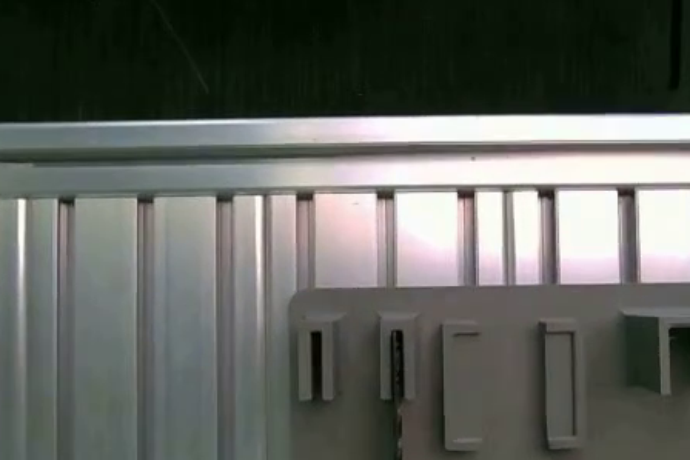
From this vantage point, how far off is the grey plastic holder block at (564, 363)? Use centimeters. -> 28.4 cm
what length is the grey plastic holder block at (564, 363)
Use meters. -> 0.060 m
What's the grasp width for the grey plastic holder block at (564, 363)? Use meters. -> 0.018 m
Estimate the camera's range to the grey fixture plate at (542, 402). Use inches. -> 11.4 in
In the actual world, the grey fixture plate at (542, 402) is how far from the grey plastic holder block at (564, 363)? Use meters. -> 0.022 m
